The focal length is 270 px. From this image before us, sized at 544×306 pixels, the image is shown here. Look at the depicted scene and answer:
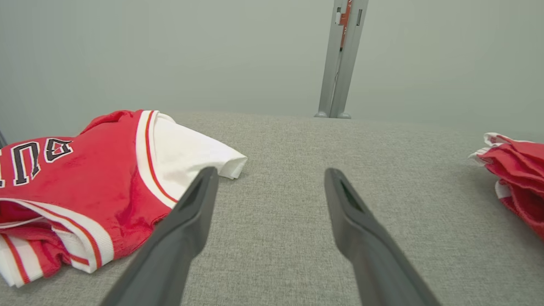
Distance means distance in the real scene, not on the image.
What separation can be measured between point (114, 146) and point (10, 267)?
13.2 cm

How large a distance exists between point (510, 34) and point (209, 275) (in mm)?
872

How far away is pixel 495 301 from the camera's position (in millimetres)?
181

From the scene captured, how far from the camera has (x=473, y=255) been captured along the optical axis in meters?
0.211

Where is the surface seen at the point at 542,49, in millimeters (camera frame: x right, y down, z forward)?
(687, -264, 675)

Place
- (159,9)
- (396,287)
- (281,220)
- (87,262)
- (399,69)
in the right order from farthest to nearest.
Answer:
1. (399,69)
2. (159,9)
3. (281,220)
4. (87,262)
5. (396,287)

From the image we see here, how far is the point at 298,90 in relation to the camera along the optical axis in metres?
0.731

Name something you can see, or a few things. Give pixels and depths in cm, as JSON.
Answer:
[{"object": "jersey", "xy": [70, 188], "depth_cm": 21.9}]

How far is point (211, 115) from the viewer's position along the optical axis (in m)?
0.429

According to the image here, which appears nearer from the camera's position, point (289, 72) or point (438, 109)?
point (289, 72)

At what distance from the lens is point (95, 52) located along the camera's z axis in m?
0.664

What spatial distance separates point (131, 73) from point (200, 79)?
0.182m

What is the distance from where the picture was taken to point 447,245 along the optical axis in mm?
219

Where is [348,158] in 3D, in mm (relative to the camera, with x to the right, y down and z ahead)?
(90, 6, 319)

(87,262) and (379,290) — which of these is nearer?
(379,290)

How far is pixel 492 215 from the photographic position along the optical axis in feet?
0.816

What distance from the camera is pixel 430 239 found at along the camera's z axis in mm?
222

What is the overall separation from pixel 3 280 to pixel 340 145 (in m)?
0.349
